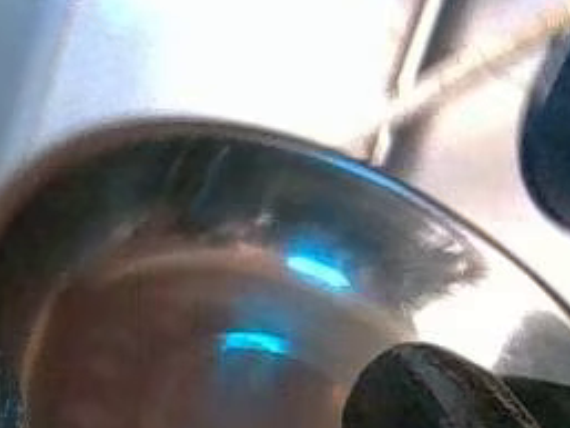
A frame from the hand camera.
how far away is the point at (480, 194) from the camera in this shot Roughly 51.1 cm.
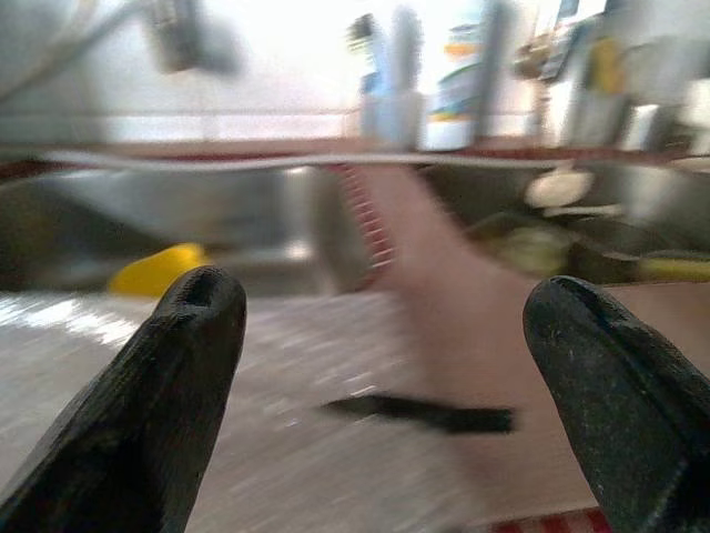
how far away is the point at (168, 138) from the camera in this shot Roughly 60.7 cm.
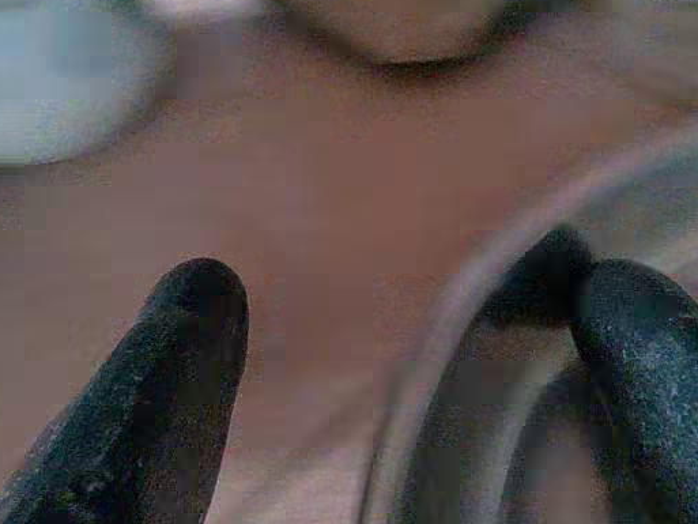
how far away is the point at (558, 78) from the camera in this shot Roughly 15.2 cm.
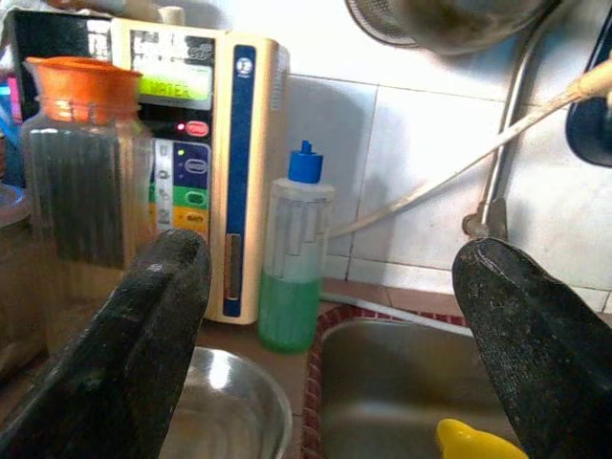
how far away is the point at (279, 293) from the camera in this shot Roughly 36.8 cm.
